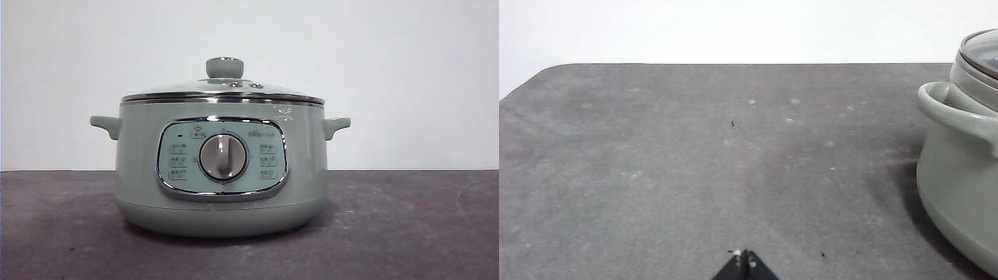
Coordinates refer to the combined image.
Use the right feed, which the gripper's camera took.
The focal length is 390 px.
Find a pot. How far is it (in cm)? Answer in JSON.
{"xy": [971, 186], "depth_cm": 26.0}
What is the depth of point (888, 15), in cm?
71.0
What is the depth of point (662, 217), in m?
0.345
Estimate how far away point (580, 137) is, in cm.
47.4
